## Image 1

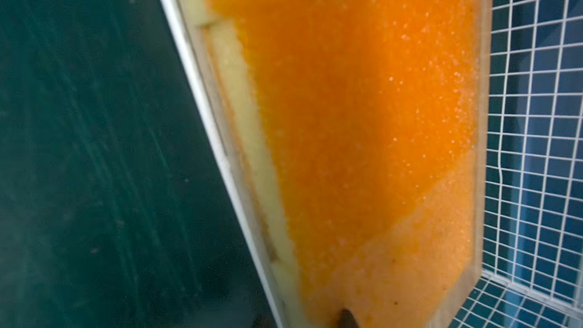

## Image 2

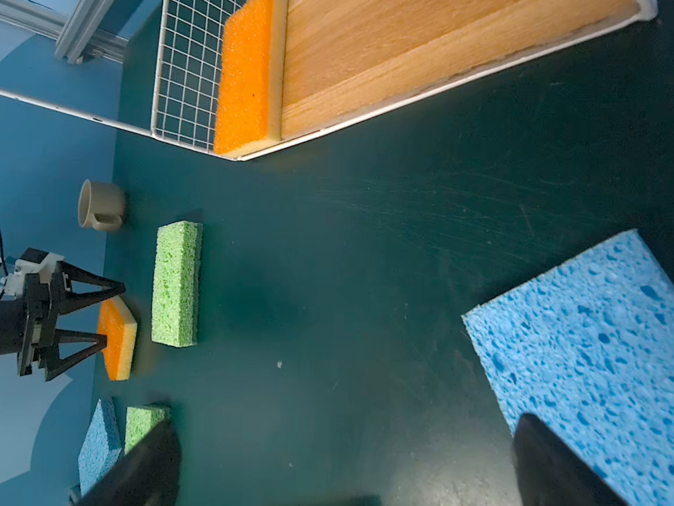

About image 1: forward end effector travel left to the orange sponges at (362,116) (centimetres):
2.7
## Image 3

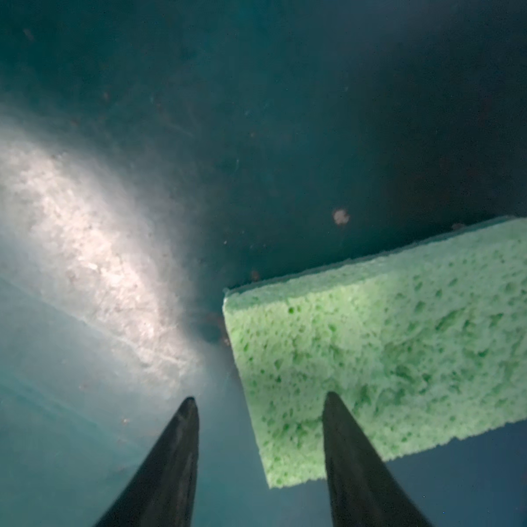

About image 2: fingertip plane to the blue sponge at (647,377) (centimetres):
3.1
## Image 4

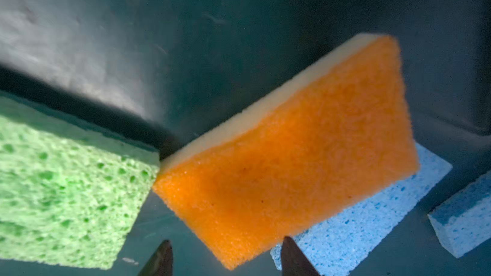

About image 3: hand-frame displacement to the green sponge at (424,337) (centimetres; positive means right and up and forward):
(5.8, 1.6, 1.3)
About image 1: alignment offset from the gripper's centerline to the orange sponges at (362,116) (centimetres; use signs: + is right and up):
(2.2, 6.2)
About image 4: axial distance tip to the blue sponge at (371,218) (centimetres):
4.5
